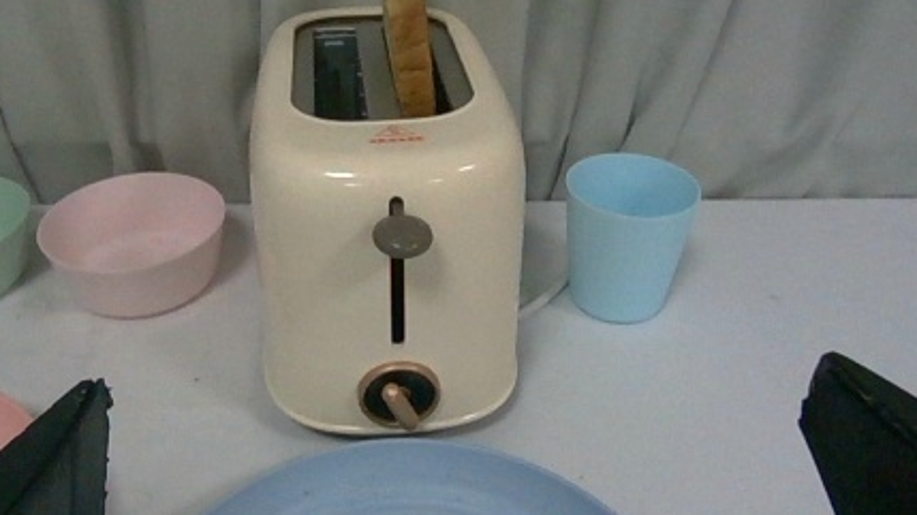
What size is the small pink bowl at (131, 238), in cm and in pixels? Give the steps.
Real span ≈ 10.7 cm
Edges: (39, 245), (219, 245)
Apparent span = 219 - 39 = 180 px
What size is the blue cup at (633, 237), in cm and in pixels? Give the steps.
Real span ≈ 9.8 cm
Edges: (633, 154), (633, 321)
Apparent span = 321 - 154 = 167 px
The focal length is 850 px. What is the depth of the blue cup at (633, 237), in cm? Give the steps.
Depth = focal length × real span / apparent span = 850 × 9.8 / 167 = 49.9 cm
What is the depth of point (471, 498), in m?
0.379
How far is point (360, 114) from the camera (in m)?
0.411
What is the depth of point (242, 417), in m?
0.440
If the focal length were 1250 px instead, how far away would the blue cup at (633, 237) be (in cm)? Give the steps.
Depth = focal length × real span / apparent span = 1250 × 9.8 / 167 = 73.4 cm
